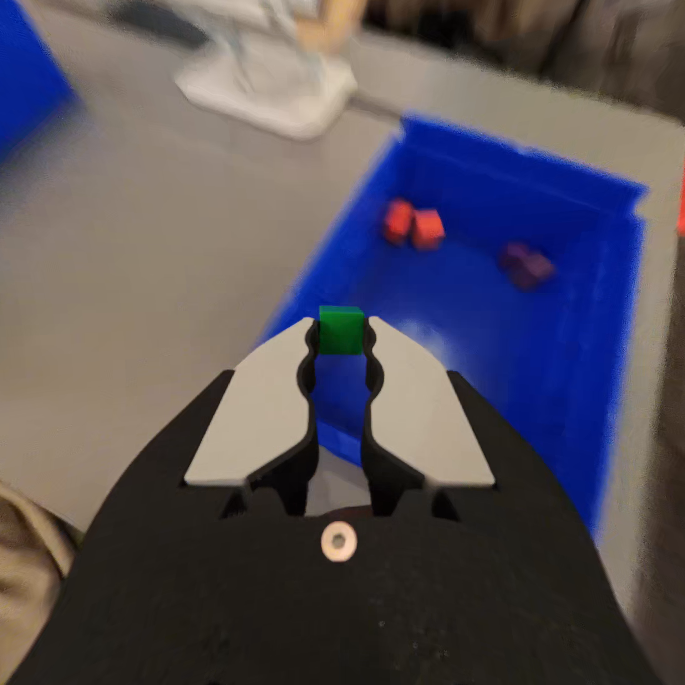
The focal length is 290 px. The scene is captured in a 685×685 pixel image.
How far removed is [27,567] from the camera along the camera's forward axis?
0.296m

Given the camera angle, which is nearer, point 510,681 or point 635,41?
point 510,681

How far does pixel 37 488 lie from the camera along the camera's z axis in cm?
24.0

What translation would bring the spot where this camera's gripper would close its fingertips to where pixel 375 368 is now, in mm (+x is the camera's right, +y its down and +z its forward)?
(12, 18, -46)

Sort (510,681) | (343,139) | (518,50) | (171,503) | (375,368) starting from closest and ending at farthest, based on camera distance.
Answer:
(510,681) < (171,503) < (375,368) < (343,139) < (518,50)

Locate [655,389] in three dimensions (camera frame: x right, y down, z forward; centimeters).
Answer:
(30.4, 4.5, 27.9)

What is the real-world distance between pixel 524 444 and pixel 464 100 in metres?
0.536

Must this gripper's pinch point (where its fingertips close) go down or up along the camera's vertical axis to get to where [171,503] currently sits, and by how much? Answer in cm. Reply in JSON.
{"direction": "down", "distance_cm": 4.2}

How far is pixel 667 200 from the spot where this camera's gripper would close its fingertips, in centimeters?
49.5

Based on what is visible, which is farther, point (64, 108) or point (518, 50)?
point (518, 50)

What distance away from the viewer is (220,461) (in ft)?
0.217

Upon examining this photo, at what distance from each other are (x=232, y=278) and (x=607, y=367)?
1.087 ft

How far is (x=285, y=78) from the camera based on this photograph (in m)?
0.418

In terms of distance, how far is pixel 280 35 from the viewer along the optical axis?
278 millimetres

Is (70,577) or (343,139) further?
(343,139)

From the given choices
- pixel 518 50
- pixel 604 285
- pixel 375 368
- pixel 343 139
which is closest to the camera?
pixel 375 368

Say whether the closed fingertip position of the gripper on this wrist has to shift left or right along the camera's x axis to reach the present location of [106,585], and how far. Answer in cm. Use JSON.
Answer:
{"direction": "left", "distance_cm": 3.8}

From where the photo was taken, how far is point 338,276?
25.2 centimetres

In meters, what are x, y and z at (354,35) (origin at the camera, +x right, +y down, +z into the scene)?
(0.020, -0.508, 0.475)

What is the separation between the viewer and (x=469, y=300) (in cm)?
30.7

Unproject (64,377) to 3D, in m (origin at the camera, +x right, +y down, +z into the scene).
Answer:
(-0.263, 0.034, 0.271)

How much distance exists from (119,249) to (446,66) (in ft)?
1.782

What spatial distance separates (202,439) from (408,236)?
0.322 m

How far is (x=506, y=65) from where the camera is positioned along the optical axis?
5.303 feet

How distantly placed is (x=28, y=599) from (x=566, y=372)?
53.4cm

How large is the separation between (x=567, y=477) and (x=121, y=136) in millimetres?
601

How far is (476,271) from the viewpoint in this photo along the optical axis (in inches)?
12.57
